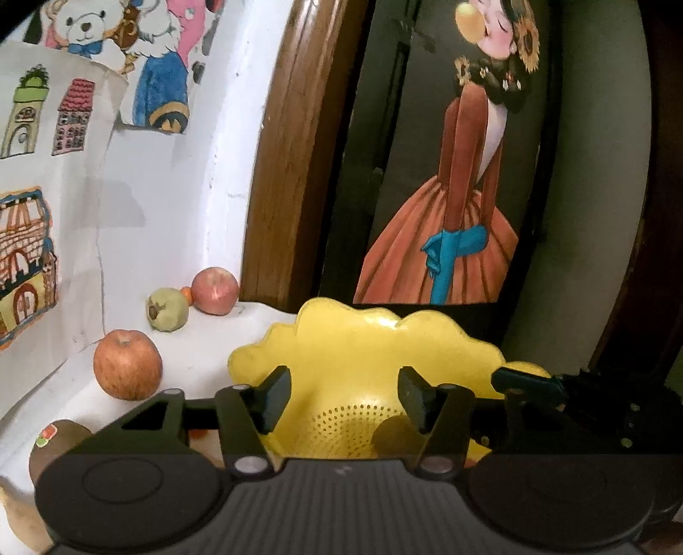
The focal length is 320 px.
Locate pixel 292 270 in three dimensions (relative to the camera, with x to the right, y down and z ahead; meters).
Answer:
(-0.077, -0.038, 0.464)

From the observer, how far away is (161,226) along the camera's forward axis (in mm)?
329

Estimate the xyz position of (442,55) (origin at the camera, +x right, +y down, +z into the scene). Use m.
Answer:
(0.242, -0.591, 0.581)

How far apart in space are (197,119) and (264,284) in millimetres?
261

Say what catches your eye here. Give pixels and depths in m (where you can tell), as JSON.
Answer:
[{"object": "yellow scalloped colander", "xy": [354, 342], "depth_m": 0.270}, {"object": "stickered brown kiwi", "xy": [53, 446]}, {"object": "green fruit", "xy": [167, 309], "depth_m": 0.328}, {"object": "brown fruit", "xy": [391, 436]}, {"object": "red apple", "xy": [127, 364], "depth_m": 0.212}]

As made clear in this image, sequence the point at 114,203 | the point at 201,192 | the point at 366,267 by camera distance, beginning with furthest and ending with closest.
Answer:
the point at 366,267, the point at 201,192, the point at 114,203

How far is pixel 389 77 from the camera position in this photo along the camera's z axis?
1.854 ft

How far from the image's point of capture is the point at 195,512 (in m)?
0.040

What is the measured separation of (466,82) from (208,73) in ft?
2.139

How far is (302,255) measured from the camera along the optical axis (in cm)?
52.1

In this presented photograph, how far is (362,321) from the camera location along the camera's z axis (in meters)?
0.274

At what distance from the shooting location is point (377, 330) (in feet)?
0.912

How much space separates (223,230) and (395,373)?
0.330 meters

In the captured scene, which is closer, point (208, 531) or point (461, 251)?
point (208, 531)

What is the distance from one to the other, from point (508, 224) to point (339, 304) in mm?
871

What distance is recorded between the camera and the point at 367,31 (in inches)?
19.46

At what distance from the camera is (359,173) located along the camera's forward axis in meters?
0.637
